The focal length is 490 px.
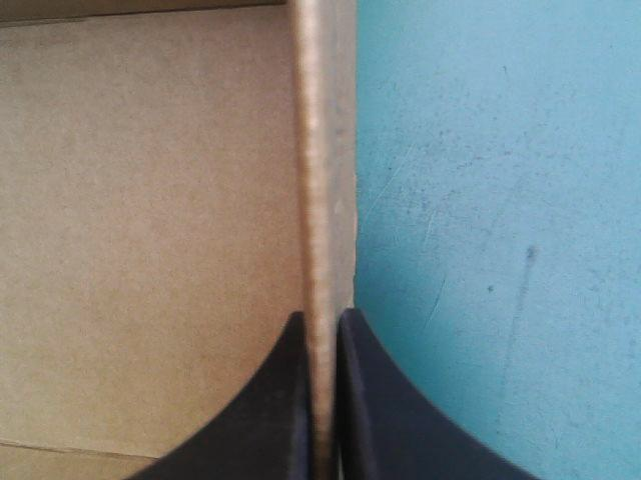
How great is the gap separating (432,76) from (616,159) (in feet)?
0.491

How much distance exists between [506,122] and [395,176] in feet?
0.307

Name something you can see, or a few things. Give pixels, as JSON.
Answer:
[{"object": "box", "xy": [151, 201]}]

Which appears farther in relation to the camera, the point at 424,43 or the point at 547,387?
the point at 424,43

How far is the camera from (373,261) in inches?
14.97

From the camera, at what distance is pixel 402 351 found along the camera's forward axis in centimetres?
36.0

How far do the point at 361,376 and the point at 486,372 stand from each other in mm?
290

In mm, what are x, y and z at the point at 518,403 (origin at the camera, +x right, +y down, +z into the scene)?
(134, 126, 337)

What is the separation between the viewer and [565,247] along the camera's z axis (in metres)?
0.353

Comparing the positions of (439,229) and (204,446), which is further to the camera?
(439,229)

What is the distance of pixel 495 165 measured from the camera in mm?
377

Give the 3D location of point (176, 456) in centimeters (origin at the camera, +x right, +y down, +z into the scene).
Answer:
(-1.8, 3.0, 6.3)

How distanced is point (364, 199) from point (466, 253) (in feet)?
0.289

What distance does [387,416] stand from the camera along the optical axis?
7.5 centimetres

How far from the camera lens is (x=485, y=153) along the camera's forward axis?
0.381 m

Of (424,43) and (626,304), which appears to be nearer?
(626,304)

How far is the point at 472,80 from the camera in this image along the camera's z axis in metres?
0.398

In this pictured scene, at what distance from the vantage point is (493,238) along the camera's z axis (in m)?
0.364
